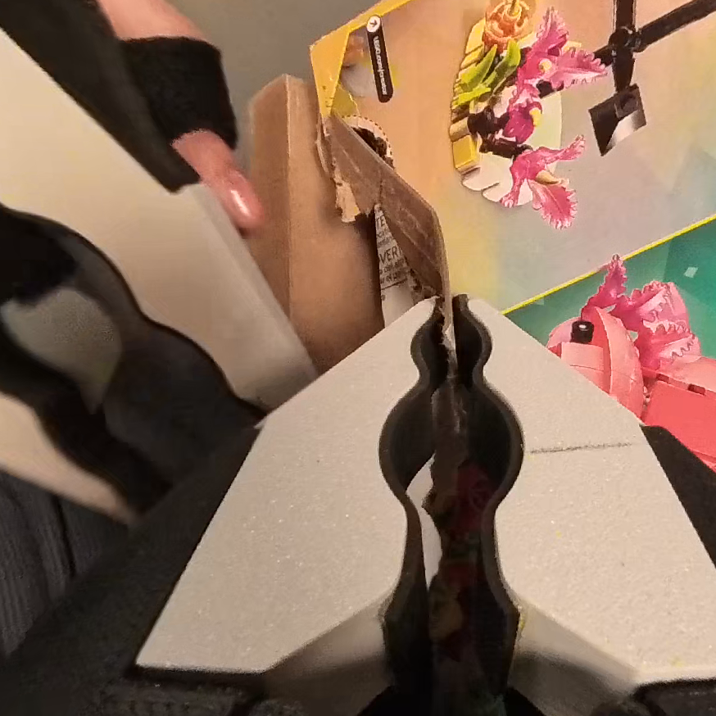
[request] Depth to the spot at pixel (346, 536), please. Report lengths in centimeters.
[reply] Roughly 8.0 cm.
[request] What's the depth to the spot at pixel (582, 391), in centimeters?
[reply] It's roughly 9.9 cm from the lens.
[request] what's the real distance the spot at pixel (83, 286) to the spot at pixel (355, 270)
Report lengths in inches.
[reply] It's about 2.7 in.
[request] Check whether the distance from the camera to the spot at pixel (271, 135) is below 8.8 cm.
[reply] No.
